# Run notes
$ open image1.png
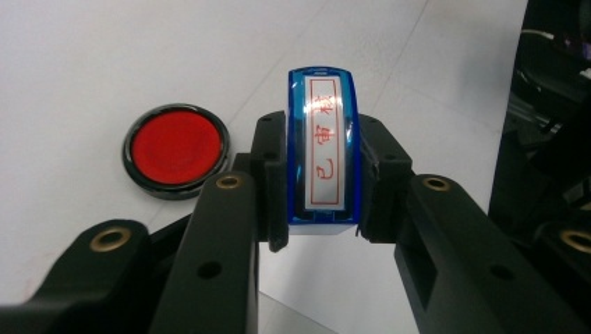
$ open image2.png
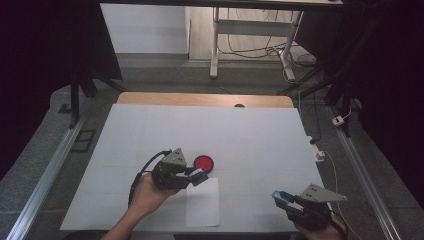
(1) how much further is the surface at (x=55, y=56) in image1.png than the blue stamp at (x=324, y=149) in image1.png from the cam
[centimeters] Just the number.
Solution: 15.4
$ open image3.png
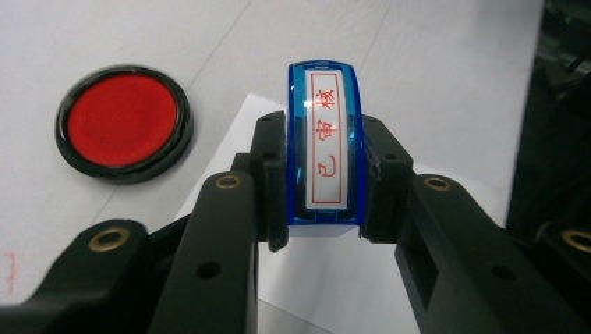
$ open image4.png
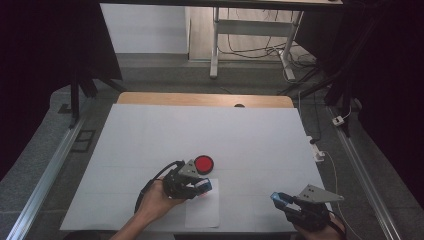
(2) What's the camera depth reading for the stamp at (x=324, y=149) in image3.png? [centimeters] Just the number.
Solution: 7.6
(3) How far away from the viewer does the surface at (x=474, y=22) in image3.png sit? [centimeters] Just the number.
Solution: 22.0
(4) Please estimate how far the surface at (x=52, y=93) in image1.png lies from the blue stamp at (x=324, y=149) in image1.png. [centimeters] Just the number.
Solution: 23.6
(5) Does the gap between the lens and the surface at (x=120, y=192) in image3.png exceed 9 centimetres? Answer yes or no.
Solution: yes
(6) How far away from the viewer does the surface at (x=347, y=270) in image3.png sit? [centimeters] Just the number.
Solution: 15.2
